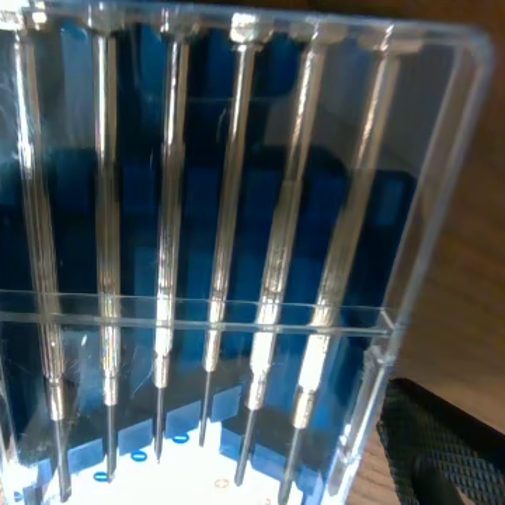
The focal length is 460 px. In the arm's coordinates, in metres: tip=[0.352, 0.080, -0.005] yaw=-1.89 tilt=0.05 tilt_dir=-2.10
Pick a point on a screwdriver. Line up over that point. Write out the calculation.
Screwdriver: at (251, 30)
Spot straight below the gripper: (188, 417)
Offset right in the image ≈ 0.009 m
Offset up in the image ≈ 0.072 m
Image right, in the arm's axes = (cos(yaw), sin(yaw)) = (cos(-1.89), sin(-1.89)) = (-0.314, -0.949)
Image up, in the arm's axes = (-sin(yaw), cos(yaw)) = (0.949, -0.314)
Move = offset right · image right + offset up · image up = 0.009 · (-0.314, -0.949) + 0.072 · (0.949, -0.314) = (0.066, -0.031) m
Goal = tip + move = (0.352, 0.080) + (0.066, -0.031) = (0.418, 0.049) m
Length of the move = √(0.066² + (-0.031)²) = 0.073 m
Lined up before the move (within 0.02 m)? 0.073 ≥ 0.02, so no
